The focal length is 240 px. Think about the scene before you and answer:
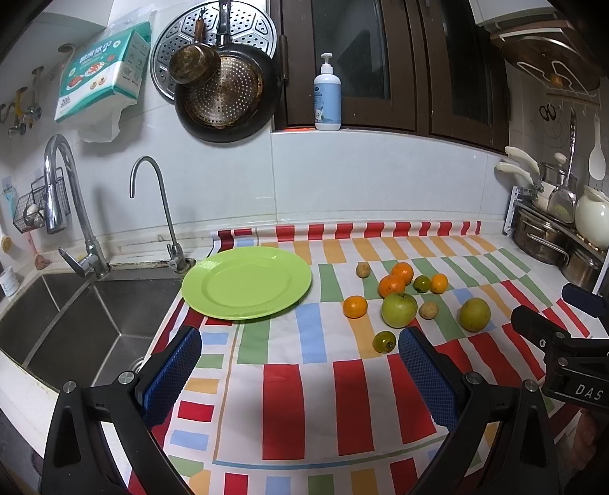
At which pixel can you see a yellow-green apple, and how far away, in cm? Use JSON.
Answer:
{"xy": [475, 314], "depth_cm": 25.7}

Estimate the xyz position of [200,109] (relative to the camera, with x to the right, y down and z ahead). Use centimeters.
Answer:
(-20.3, -27.8, 38.6)

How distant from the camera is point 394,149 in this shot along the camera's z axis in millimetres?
490

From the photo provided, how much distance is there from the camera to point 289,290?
0.365m

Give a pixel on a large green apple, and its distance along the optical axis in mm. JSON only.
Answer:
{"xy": [399, 309], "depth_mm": 281}

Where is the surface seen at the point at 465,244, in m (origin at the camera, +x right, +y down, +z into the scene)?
(0.421, -0.013, 0.522)

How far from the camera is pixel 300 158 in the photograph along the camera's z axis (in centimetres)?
49.3

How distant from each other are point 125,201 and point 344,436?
67.6 cm

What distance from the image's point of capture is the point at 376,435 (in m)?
0.167

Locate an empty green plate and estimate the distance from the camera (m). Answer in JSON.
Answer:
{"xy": [246, 283], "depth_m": 0.396}

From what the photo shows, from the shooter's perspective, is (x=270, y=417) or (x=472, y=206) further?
(x=472, y=206)

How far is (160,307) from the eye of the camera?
1.560ft

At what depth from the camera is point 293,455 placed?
0.506 feet

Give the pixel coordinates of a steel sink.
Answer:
(85,318)

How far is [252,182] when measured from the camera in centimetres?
50.8

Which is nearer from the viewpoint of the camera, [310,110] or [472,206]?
[310,110]

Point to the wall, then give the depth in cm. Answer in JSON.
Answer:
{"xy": [224, 174], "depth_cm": 49.4}

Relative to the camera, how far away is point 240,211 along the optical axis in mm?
538

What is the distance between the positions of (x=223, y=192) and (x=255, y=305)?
29.5cm

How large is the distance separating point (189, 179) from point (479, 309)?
1.994ft

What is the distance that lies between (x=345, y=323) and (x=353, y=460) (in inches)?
7.40

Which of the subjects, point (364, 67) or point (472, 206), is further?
point (472, 206)
